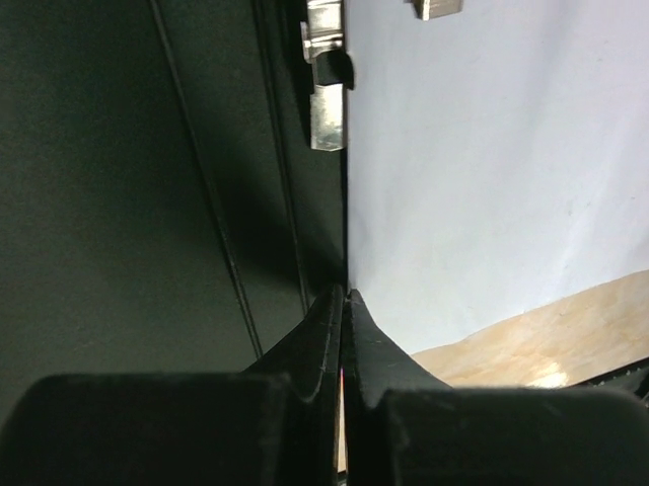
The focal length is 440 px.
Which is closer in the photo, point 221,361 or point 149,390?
point 149,390

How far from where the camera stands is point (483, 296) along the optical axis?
0.18 m

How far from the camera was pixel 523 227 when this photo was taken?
6.45 inches

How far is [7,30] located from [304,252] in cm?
8.7

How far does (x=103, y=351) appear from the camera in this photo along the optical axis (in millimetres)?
135

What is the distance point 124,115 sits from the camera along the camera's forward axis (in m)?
0.10

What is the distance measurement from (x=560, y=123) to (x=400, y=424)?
0.450ft

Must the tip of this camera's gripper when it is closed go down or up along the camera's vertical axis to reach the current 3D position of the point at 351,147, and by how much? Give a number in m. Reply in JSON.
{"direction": "up", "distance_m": 0.045}

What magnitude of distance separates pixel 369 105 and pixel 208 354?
98 mm

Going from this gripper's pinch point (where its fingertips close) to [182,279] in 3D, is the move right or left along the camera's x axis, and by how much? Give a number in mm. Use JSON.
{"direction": "left", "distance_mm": 46}

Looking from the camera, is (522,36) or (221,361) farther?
(221,361)

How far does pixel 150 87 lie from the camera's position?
9.3cm

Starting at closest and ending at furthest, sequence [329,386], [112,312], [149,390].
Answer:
[149,390] < [329,386] < [112,312]

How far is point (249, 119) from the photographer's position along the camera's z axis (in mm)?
104

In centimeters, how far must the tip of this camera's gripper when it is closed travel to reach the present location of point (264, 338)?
3.1

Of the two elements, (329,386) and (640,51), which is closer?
(329,386)

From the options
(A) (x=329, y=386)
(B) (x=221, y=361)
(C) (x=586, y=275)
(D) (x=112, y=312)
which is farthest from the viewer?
(C) (x=586, y=275)

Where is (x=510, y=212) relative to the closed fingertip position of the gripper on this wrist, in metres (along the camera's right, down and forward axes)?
(0.062, -0.031, 0.007)

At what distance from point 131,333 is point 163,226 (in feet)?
0.13

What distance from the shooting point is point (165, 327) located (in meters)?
0.14

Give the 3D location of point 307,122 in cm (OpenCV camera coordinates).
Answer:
(-0.4, -3.0, 11.0)

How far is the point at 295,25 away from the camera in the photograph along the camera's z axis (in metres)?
0.09

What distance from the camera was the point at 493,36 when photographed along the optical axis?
0.11 m

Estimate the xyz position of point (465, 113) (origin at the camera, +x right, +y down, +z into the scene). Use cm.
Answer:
(4.0, -3.7, 12.3)

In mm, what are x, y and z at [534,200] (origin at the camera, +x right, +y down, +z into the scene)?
(77, -15, 157)

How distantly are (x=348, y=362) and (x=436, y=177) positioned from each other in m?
0.07

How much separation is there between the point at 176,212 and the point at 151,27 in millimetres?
44
